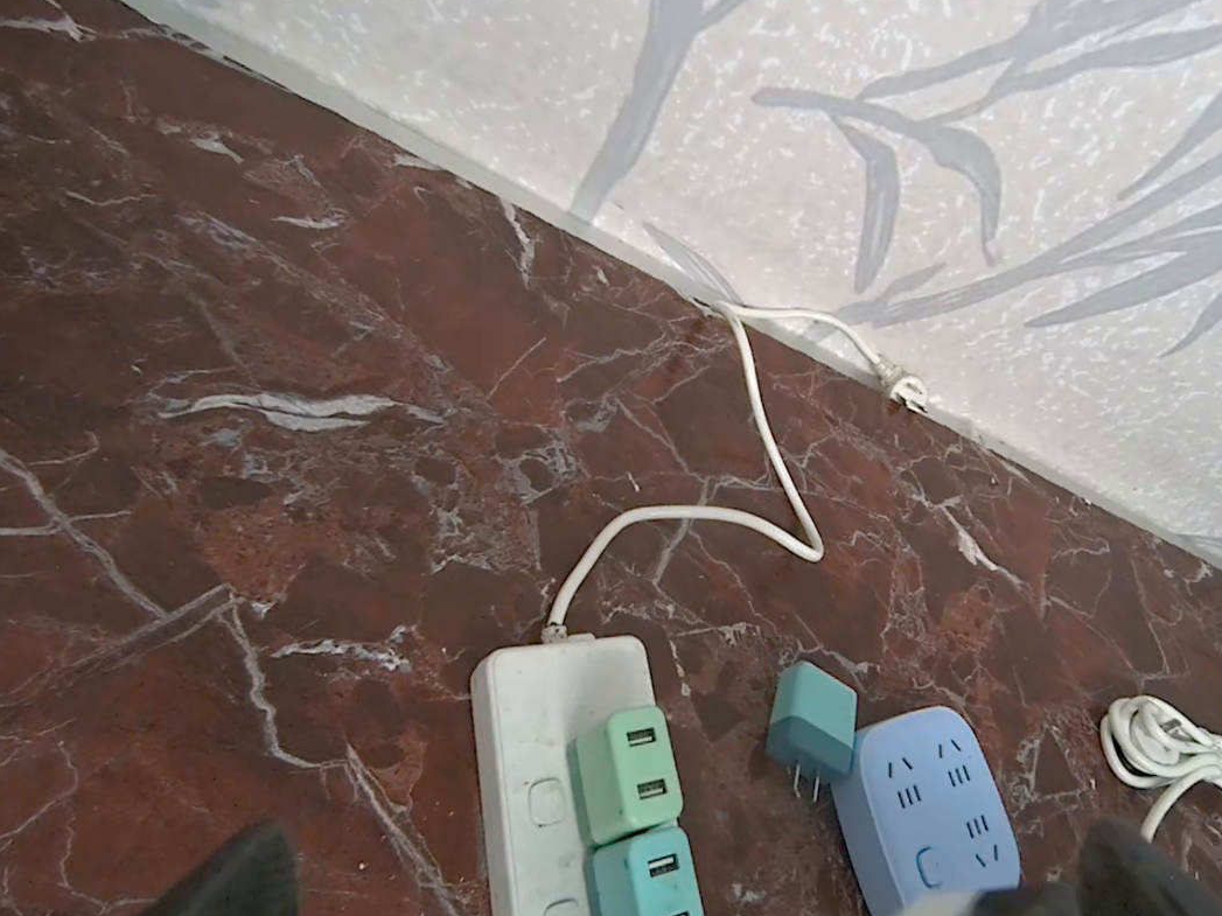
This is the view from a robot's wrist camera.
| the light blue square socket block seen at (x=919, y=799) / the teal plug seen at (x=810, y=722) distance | 0.073 m |
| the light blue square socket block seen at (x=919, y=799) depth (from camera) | 0.423 m |
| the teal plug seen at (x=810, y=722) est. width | 0.048 m |
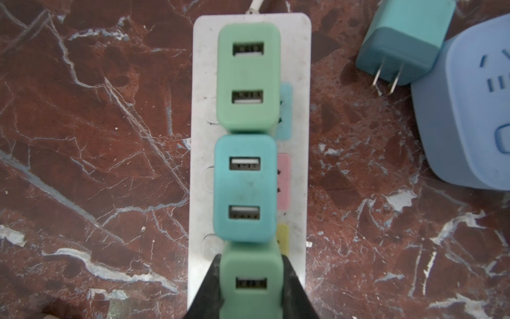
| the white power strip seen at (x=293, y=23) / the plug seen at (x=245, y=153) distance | 0.096 m |
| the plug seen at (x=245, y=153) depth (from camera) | 0.071 m |
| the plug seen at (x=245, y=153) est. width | 0.025 m |
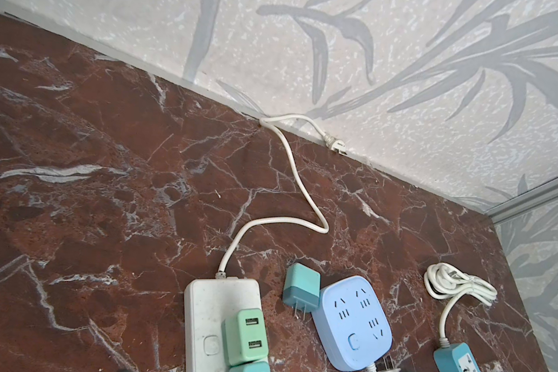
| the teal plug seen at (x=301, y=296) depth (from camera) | 0.368 m |
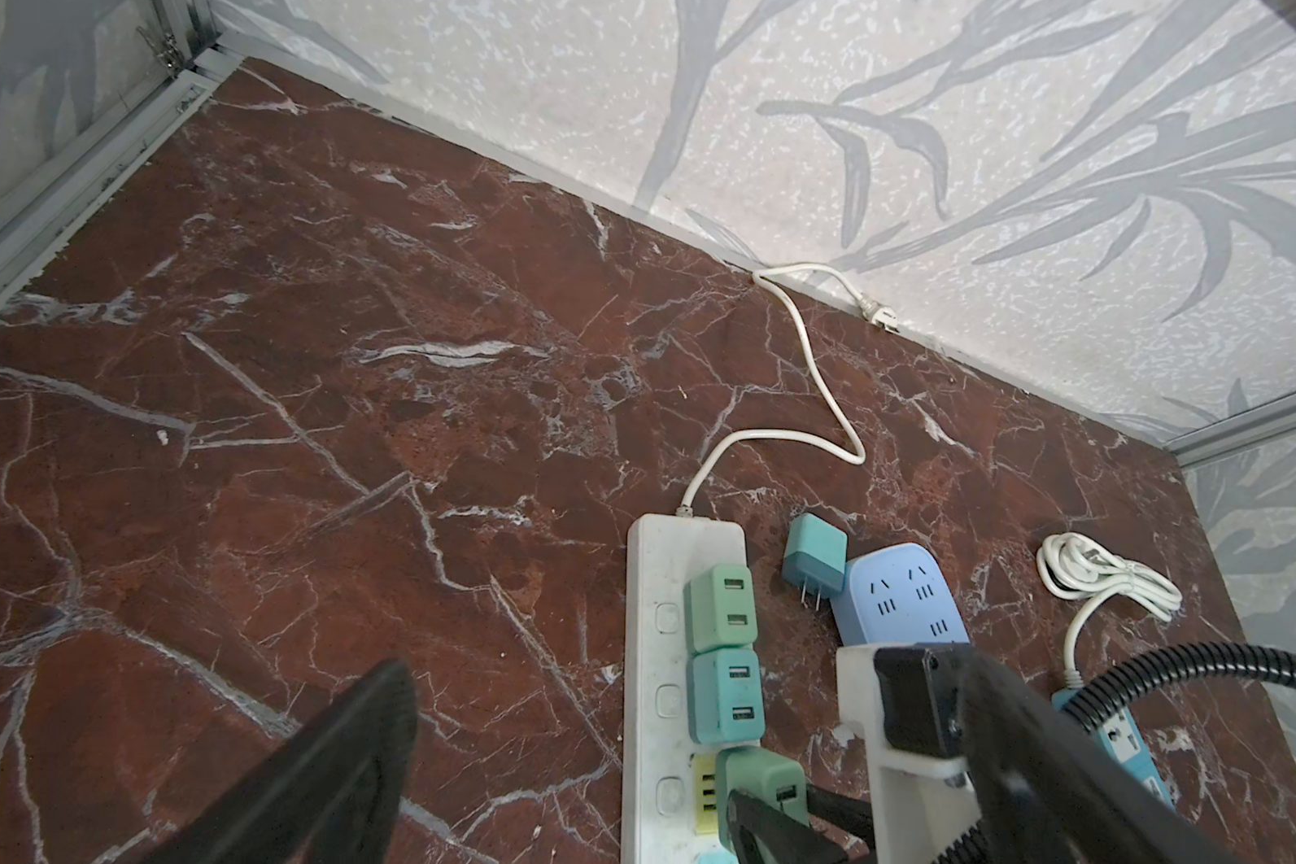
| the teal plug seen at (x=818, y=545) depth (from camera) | 0.414 m |
